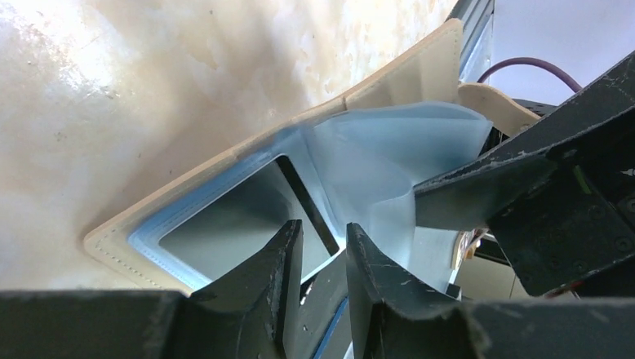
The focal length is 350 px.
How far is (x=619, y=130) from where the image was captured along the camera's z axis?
0.13 metres

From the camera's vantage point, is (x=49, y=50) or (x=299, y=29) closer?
(x=49, y=50)

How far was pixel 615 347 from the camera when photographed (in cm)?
3.0

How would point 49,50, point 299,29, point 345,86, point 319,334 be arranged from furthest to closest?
point 319,334 → point 345,86 → point 299,29 → point 49,50

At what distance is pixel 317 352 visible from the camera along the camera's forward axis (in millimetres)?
282

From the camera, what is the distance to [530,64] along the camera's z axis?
0.58 metres

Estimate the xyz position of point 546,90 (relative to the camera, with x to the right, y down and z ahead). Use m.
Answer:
(0.388, -0.150, 0.591)

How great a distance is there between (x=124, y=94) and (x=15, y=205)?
0.05 metres

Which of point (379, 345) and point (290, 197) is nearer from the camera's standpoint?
point (379, 345)

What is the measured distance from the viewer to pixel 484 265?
13.729 ft

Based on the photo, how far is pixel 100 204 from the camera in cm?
12.0

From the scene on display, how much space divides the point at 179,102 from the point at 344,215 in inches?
3.26

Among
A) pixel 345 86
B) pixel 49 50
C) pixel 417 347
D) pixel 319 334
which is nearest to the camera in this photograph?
pixel 417 347

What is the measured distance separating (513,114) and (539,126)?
3.7 centimetres

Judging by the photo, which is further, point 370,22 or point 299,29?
point 370,22

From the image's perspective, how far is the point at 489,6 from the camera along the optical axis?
525mm

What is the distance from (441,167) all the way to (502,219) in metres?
0.05

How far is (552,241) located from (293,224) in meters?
0.12

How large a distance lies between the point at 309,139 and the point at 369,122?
23 mm

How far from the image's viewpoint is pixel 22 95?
3.80 inches

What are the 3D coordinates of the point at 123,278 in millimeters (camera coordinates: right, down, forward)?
(-73, 37, 132)

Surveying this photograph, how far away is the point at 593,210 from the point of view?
144 mm

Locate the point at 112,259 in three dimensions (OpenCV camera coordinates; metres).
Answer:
(-0.072, 0.028, 0.124)
